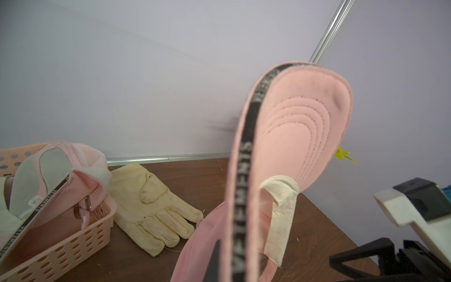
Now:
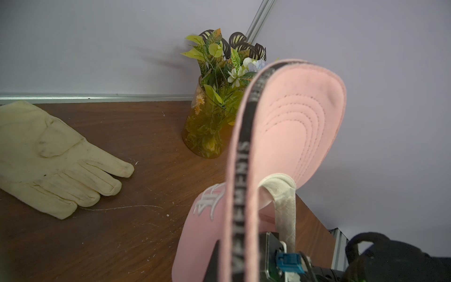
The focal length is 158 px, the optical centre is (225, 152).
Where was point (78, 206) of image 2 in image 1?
[165, 245]
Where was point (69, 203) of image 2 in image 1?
[159, 242]
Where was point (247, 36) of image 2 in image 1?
hidden
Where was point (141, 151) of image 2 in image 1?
[206, 200]
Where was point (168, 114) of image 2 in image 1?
[224, 168]
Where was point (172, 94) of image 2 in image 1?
[225, 152]
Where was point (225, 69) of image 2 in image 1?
hidden
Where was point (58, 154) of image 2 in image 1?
[153, 201]
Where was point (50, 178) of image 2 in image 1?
[148, 220]
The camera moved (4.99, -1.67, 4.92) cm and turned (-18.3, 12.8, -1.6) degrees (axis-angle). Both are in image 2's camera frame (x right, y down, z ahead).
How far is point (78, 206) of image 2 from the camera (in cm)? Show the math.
In image 1: (165, 245)
Lens distortion: small, but non-square pixels can throw off triangulation
Estimated depth ≈ 25.9 cm
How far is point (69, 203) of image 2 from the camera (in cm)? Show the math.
In image 1: (159, 242)
Lens distortion: small, but non-square pixels can throw off triangulation
Estimated depth ≈ 24.8 cm
